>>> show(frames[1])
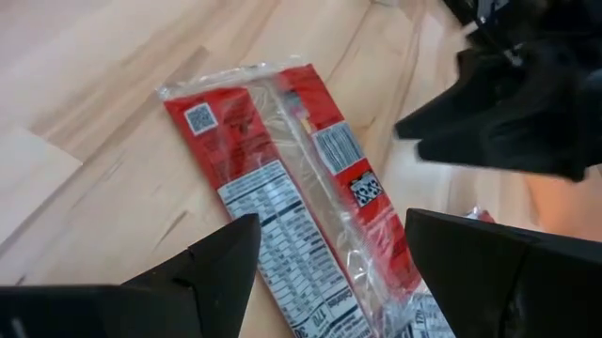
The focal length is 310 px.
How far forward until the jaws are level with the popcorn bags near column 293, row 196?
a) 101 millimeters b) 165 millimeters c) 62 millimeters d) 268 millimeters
c)
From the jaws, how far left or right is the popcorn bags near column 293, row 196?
17 millimeters to the left
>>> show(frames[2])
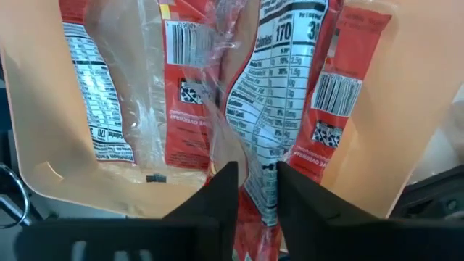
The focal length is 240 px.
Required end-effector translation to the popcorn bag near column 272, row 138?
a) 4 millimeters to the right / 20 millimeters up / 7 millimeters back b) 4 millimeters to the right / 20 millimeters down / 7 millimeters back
a)
